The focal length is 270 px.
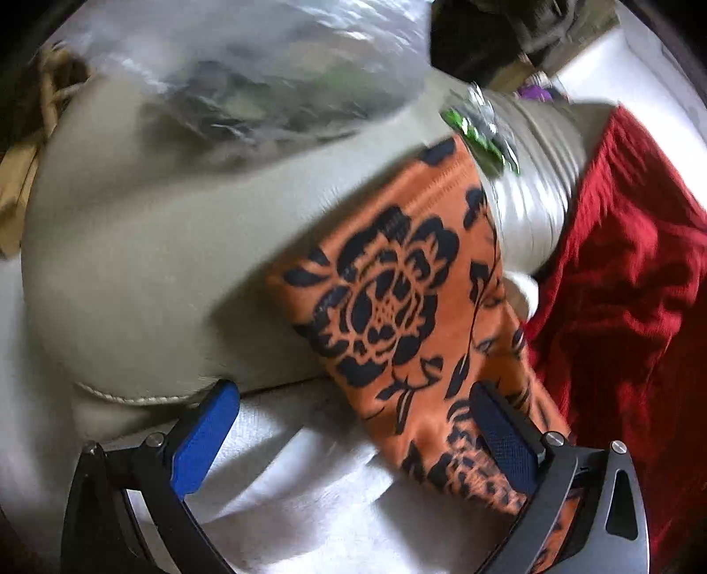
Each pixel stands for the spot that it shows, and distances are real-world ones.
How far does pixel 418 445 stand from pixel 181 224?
0.145m

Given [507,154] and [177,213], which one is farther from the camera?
[507,154]

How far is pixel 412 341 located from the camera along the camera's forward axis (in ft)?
0.409

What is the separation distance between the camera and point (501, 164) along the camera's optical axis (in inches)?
6.42

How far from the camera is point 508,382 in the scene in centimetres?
15.4

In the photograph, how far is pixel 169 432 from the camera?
6.6 cm

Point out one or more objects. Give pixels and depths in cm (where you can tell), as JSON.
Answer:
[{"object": "towel", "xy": [309, 499], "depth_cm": 9.2}, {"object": "clear plastic bag", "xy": [265, 75]}]

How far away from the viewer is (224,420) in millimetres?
86

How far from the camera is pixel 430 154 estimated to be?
112 mm

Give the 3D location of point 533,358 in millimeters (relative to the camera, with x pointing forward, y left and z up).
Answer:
(226, -182, -55)

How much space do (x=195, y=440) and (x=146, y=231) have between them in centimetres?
7.4

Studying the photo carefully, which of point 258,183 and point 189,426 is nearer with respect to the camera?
point 189,426

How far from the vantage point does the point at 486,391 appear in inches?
3.72

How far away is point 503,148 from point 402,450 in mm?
221

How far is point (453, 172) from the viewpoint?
115mm

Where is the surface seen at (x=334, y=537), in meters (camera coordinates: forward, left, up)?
(0.087, 0.008, -0.103)

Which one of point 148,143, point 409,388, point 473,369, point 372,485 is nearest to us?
point 148,143
